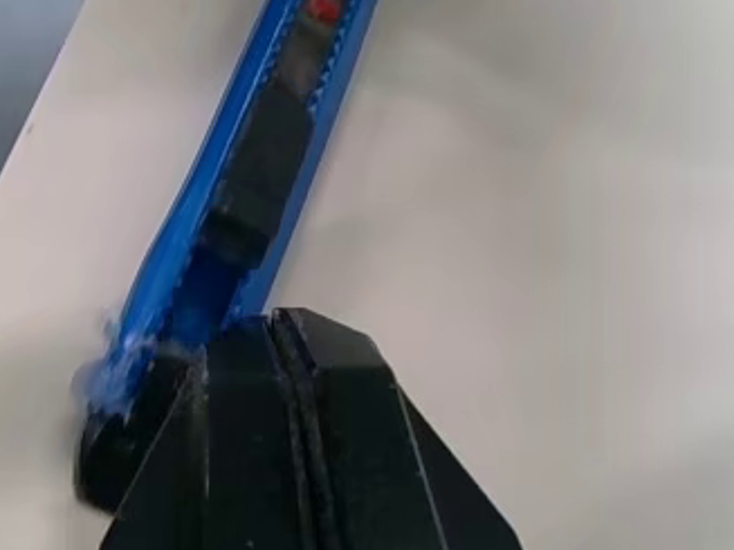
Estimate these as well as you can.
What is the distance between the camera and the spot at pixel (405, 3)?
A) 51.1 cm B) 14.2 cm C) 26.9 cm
B) 14.2 cm
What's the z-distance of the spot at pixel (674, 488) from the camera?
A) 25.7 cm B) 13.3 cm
B) 13.3 cm
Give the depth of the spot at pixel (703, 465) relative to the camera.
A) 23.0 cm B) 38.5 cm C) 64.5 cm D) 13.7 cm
D) 13.7 cm
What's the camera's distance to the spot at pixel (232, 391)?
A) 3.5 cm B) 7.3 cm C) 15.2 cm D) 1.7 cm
B) 7.3 cm
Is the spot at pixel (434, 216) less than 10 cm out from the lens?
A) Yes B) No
B) No
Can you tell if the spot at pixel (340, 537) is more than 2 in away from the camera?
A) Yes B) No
A) Yes
